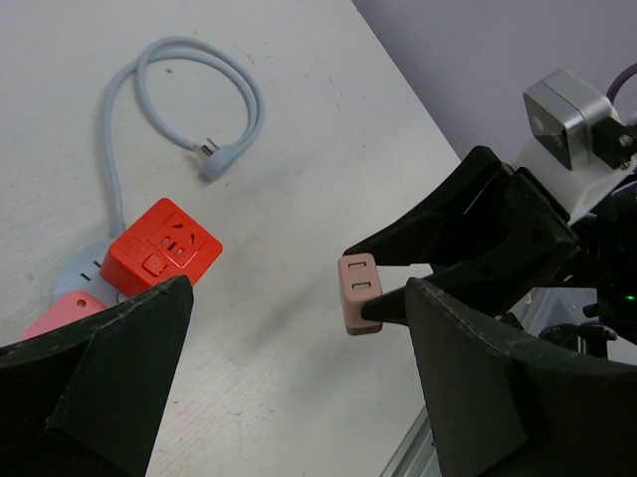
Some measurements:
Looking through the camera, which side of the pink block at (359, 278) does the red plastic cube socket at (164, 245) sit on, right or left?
left
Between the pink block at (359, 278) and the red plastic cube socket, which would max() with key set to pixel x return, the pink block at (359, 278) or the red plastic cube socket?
the pink block
